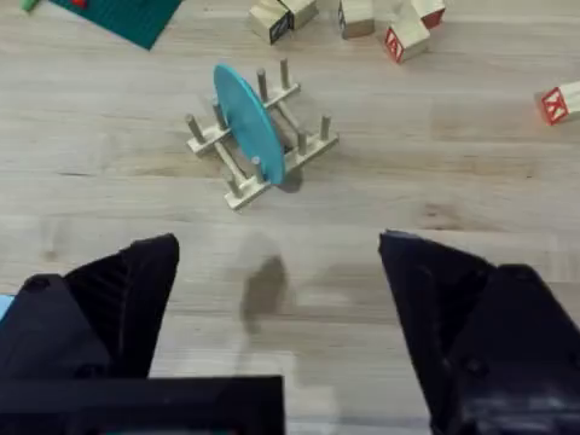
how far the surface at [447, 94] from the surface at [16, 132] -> 45.4 centimeters
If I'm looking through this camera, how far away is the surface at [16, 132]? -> 45.6 centimeters
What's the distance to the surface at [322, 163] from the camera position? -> 44.9 centimeters
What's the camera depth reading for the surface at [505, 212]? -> 43.9 centimeters
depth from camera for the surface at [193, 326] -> 41.9 centimeters
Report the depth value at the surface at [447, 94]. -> 46.2 centimeters
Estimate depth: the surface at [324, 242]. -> 43.4 centimeters
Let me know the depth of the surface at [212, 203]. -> 44.1 centimeters
